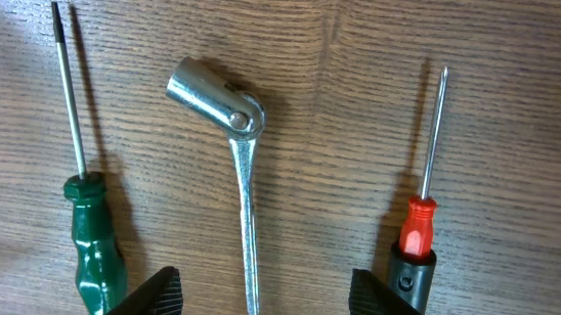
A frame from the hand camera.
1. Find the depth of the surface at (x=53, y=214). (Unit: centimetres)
around 14.7 centimetres
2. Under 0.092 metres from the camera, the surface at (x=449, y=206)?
no
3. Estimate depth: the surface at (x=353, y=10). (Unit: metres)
around 0.116 metres
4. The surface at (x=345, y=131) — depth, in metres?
around 0.131 metres
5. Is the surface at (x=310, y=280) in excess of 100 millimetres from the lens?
yes
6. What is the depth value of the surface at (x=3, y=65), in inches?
around 4.9 inches
